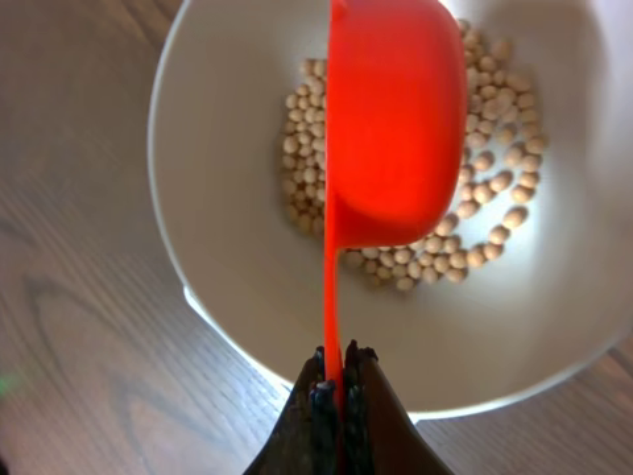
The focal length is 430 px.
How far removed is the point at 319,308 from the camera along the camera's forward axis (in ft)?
0.58

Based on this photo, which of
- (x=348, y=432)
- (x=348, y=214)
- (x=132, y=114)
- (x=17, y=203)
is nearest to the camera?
(x=348, y=432)

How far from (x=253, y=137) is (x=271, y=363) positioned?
97 millimetres

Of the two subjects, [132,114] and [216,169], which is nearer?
[216,169]

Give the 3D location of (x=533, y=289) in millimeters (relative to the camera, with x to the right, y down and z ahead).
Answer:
(77, 18, 149)

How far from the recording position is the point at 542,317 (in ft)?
0.44

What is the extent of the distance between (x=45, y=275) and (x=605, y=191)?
369mm

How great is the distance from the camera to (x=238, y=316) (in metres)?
0.16

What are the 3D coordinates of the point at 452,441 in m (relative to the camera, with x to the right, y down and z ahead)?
(0.073, 0.108, 0.225)

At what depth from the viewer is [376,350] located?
161mm

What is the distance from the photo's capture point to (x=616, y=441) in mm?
195

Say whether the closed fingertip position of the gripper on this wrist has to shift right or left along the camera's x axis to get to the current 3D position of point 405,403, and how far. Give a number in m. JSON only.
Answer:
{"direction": "right", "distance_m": 0.025}

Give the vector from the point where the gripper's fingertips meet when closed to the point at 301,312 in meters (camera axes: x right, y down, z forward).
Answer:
(-0.008, -0.005, 0.077)

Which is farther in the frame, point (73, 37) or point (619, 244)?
point (73, 37)

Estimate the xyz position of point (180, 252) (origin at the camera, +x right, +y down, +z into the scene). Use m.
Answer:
(-0.050, 0.006, 0.157)

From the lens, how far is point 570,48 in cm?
14.2

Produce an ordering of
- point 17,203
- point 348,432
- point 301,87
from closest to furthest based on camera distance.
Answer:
point 348,432 → point 301,87 → point 17,203

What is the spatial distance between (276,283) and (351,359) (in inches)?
3.75

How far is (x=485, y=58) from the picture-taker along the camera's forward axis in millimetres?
163

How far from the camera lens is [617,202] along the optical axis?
127 millimetres

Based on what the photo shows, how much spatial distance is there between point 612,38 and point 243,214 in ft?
0.46

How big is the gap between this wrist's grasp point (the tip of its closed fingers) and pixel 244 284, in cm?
8.1

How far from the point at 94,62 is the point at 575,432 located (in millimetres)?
366

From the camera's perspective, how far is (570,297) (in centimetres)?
12.9

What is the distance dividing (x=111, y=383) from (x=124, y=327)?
0.153 ft

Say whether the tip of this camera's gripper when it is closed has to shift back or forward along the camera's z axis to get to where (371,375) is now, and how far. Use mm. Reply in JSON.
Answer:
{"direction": "back", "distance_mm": 18}

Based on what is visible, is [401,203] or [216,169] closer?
[401,203]
